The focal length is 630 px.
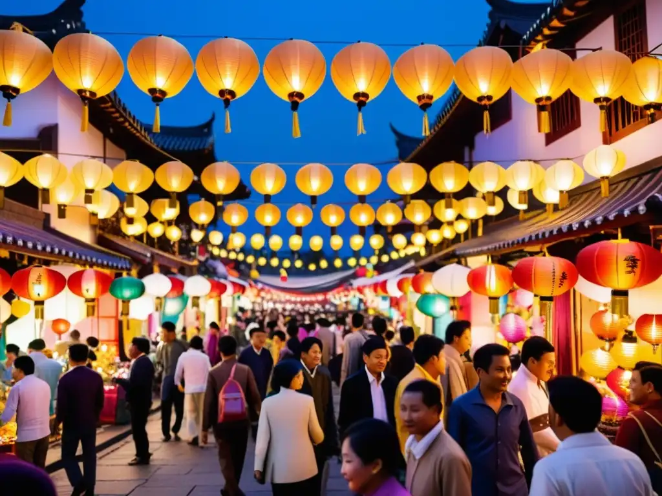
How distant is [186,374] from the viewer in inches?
441

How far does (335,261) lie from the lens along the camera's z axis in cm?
3372

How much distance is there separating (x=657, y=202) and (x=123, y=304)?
1026 centimetres

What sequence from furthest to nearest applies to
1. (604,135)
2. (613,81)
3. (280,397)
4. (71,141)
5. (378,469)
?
(71,141) > (604,135) > (613,81) > (280,397) > (378,469)

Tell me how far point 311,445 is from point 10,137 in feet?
39.5

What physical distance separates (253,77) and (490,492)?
5378 mm

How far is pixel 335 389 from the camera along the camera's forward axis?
19594mm

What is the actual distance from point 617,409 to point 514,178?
14.2 ft

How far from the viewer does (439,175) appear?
36.8ft

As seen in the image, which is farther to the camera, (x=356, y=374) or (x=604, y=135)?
(x=604, y=135)

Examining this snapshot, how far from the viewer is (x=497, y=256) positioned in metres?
14.3

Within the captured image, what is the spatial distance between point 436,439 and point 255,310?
48.2 meters

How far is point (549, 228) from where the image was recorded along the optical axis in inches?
372

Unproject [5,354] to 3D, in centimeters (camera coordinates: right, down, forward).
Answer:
(-693, 228, 1333)

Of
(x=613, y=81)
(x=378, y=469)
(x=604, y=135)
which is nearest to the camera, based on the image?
(x=378, y=469)

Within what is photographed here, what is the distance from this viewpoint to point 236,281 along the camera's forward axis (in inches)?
1072

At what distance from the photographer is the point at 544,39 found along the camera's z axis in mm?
11781

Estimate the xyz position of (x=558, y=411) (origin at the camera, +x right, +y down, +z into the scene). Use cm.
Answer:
(117, 85, 323)

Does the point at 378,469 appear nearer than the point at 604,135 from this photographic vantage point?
Yes

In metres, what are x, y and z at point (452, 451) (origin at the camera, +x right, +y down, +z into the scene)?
(0.66, 1.11, 3.41)

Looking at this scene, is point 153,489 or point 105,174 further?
point 105,174

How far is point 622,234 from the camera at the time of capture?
816 centimetres

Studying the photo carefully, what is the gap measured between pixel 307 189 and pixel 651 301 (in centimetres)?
594
